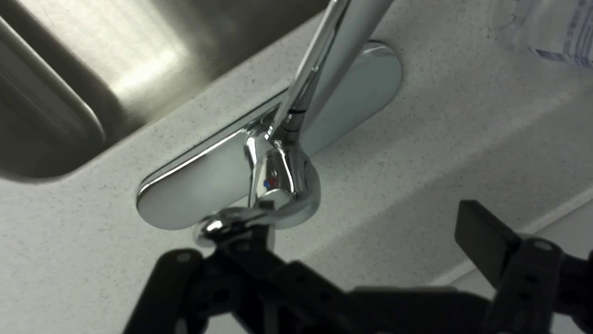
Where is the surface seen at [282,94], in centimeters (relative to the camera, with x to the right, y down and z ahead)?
(-1.2, -5.9, 27.7)

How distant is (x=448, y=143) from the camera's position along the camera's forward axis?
1.119 ft

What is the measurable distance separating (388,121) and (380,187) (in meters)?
0.071

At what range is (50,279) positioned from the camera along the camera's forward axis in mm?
309

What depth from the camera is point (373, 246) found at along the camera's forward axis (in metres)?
0.333

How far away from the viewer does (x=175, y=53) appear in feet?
1.243

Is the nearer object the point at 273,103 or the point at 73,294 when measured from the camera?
the point at 273,103

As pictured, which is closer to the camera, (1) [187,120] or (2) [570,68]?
(1) [187,120]

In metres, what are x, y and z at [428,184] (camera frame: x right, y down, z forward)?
(0.136, 0.018, 0.354)

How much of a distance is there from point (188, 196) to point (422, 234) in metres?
0.215

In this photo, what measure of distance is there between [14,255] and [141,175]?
131 millimetres

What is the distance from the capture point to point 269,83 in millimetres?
273

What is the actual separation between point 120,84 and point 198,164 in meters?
0.174

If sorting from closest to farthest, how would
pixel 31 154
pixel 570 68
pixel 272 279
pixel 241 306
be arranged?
pixel 272 279 < pixel 241 306 < pixel 31 154 < pixel 570 68

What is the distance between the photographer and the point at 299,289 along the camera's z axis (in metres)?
0.088

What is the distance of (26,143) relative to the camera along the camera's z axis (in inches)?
12.48

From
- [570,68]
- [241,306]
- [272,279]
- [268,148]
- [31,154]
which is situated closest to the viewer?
[272,279]

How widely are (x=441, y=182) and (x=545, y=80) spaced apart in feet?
0.458

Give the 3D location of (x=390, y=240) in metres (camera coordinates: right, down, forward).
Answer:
(0.089, 0.070, 0.328)

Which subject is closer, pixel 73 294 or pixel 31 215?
pixel 31 215

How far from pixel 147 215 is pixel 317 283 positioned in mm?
243

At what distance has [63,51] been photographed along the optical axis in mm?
352

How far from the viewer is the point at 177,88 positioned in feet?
1.264
